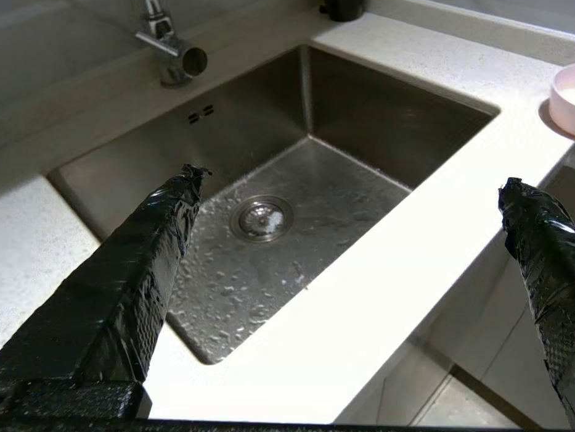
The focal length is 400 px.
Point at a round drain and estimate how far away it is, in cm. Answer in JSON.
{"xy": [262, 216], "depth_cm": 73.8}
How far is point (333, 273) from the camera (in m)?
0.38
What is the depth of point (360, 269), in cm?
37.9
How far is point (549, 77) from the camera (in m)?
0.59
